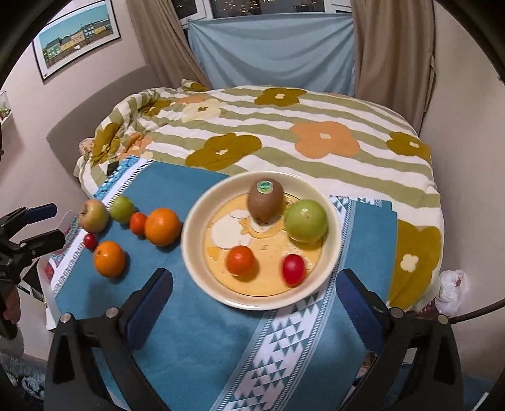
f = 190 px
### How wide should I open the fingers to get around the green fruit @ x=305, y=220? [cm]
The green fruit @ x=305, y=220 has a width of 5.1 centimetres.

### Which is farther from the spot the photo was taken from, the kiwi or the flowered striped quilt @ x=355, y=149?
As for the kiwi and the flowered striped quilt, the farther away is the flowered striped quilt.

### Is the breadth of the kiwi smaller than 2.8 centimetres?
no

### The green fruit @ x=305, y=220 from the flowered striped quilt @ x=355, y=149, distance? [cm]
Going straight from the green fruit @ x=305, y=220 to the flowered striped quilt @ x=355, y=149 covers 58.2 centimetres.

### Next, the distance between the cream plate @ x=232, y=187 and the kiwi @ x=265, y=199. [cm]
Taking depth into account, the cream plate @ x=232, y=187 and the kiwi @ x=265, y=199 are 6.8 centimetres apart.

